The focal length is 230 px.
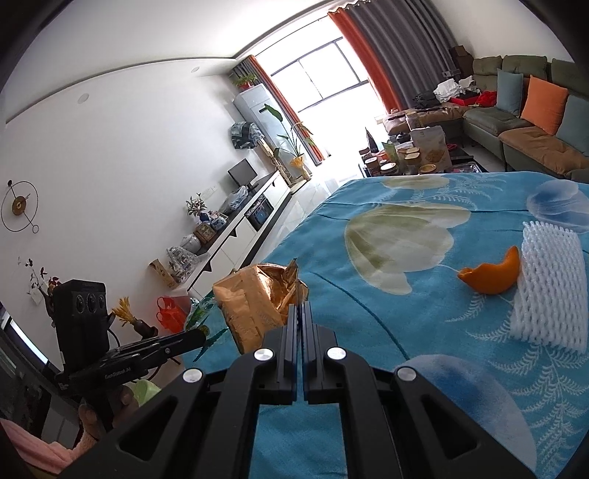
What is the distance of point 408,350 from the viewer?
14.3cm

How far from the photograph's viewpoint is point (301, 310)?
0.376 feet

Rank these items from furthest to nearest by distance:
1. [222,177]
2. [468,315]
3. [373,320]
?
[222,177]
[373,320]
[468,315]

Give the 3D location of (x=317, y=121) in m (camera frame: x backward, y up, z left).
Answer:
(-3.402, 2.305, -0.358)

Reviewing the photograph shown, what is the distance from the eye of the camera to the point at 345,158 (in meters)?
3.183

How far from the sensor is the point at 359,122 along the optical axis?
3.227 m

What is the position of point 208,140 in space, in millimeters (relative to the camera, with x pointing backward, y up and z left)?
(-2391, 1420, 1095)

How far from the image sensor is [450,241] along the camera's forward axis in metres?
0.192

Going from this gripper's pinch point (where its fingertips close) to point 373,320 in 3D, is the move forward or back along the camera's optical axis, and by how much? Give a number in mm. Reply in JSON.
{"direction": "forward", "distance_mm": 51}

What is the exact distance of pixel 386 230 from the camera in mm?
259

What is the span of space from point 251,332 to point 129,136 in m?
2.451

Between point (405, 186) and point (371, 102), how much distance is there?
12.155 feet

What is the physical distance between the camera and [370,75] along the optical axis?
235.1 centimetres

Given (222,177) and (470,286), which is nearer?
(470,286)

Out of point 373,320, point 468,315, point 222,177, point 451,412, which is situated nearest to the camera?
point 451,412

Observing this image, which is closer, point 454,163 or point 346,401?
point 346,401

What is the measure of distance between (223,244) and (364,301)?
1.851 meters

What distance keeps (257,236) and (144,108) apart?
1.992 m

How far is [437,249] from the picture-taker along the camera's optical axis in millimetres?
196

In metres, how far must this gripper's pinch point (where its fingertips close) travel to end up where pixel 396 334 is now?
0.086

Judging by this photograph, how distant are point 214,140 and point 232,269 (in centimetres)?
172.8

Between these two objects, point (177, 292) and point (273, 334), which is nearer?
point (273, 334)

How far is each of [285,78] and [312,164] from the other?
5.455ft

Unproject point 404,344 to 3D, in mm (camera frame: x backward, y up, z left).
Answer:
(-148, -67, -81)

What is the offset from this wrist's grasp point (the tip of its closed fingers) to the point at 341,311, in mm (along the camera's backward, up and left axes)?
(-77, -16, -40)

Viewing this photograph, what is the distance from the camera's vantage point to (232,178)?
103.08 inches

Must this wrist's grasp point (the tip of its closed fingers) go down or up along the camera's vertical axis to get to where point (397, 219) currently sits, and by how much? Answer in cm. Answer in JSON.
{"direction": "up", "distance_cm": 8.2}
